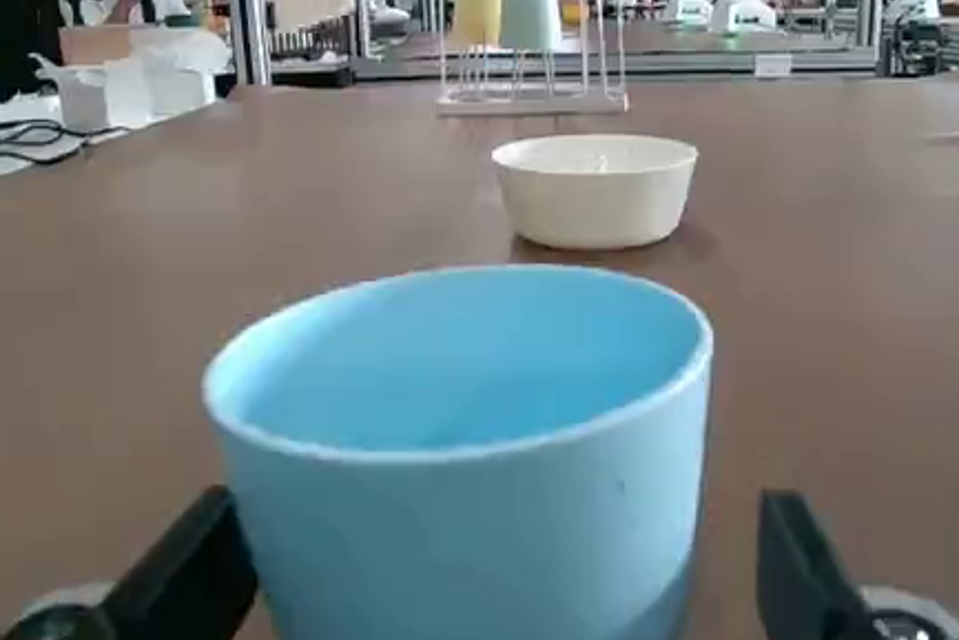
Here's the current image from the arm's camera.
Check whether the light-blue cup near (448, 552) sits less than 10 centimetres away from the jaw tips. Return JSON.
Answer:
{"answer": true}
